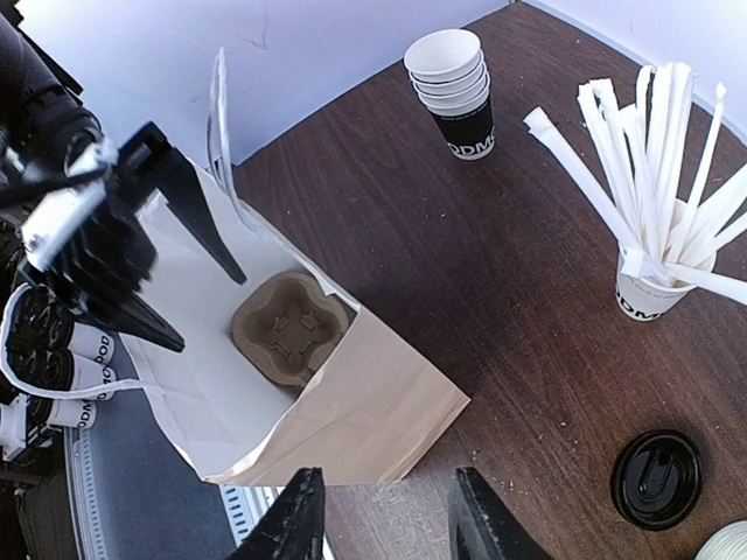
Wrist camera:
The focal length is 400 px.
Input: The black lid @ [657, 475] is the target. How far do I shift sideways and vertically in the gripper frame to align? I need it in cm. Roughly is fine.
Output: 24 cm right / 18 cm down
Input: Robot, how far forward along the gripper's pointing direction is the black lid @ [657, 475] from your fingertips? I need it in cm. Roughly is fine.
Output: approximately 10 cm
